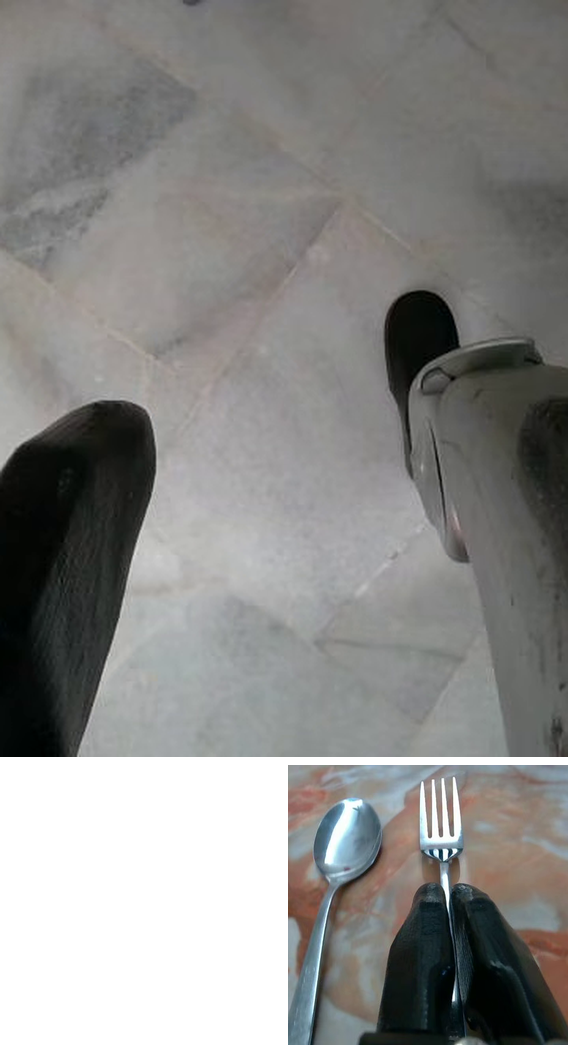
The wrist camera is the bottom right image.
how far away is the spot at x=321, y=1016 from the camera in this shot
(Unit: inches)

3.4 in

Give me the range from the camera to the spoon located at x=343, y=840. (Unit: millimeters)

128 mm

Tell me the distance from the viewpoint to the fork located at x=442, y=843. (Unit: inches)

5.3 in

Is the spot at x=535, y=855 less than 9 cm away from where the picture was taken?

no

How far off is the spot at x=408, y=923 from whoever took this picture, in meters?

0.073 m

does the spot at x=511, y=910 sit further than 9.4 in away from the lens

no

